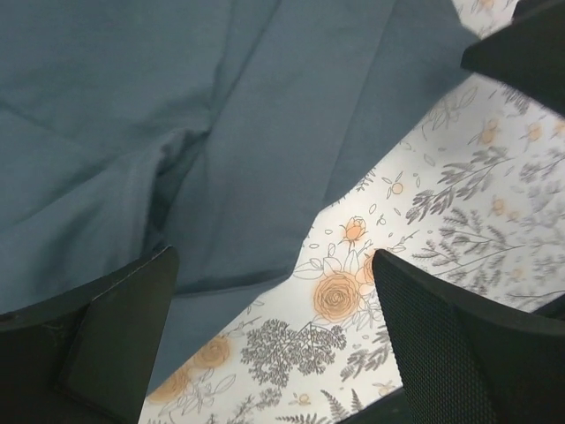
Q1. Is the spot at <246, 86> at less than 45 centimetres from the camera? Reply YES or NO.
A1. YES.

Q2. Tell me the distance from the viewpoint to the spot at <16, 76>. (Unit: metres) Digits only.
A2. 0.204

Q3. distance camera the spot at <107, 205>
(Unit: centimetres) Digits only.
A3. 18.3

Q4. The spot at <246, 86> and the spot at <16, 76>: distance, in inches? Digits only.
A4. 5.5

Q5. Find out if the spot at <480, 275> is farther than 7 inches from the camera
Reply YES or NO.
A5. YES.

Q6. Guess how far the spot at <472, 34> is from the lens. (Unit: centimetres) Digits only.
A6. 26.0

